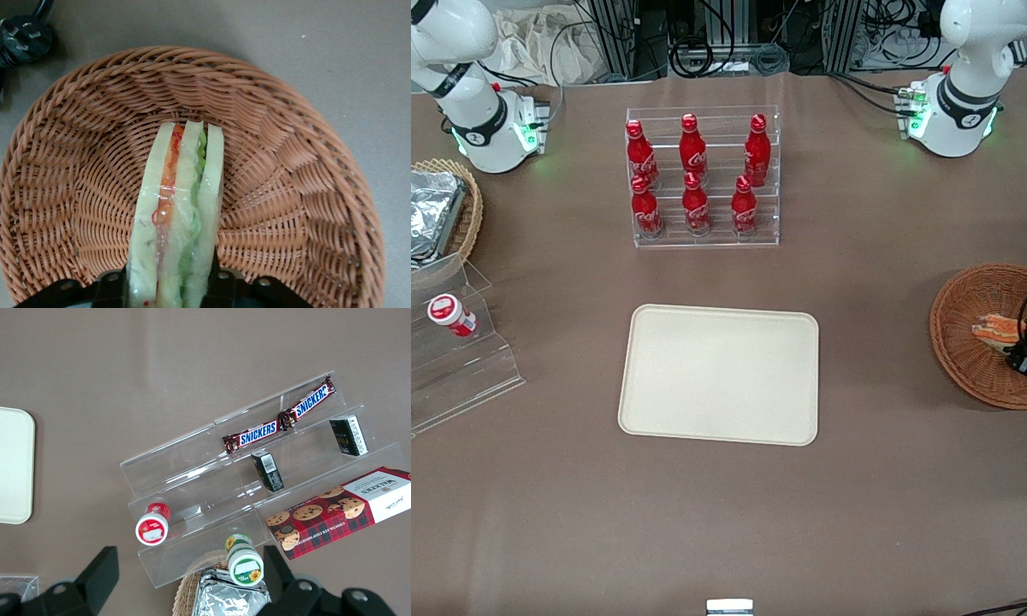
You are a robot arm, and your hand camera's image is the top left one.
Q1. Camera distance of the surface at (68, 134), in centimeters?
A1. 19.9 centimeters.

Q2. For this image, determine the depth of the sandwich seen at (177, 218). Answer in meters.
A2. 0.127 meters.

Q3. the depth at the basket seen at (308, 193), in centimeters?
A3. 18.3 centimeters.

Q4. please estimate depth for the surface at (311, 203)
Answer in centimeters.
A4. 18.4 centimeters.

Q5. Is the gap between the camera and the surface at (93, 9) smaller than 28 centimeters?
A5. Yes.

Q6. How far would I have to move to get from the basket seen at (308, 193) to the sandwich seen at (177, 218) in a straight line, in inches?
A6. 4.2 inches.

